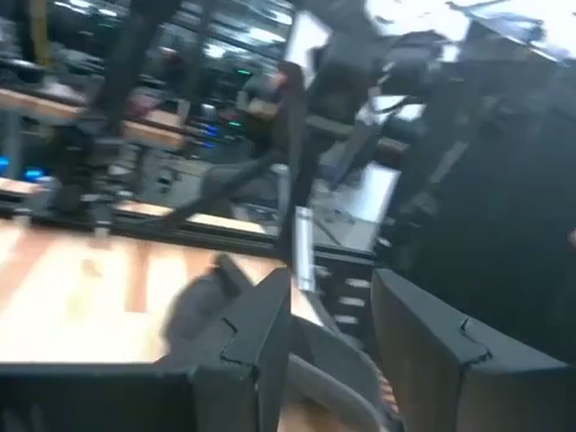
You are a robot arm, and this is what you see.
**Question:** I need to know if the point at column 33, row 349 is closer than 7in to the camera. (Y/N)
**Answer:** N

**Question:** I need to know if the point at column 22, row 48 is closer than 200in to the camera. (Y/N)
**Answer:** Y

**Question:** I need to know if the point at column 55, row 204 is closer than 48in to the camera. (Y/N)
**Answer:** Y

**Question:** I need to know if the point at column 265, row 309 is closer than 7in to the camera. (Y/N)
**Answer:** Y

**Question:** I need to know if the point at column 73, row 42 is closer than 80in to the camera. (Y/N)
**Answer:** N

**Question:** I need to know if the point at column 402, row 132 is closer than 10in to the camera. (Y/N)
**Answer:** N

